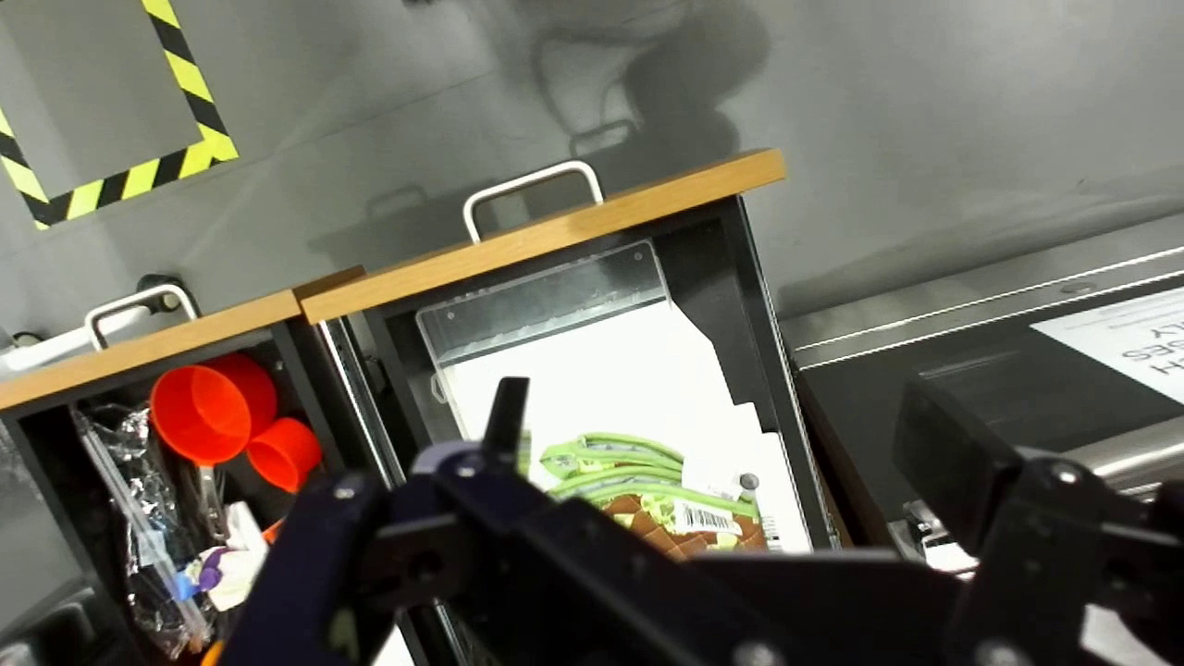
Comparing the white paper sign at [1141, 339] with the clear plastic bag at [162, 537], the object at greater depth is the white paper sign.
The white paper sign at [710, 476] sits 0.543 metres from the camera.
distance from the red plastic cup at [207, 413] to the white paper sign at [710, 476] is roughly 0.446 metres
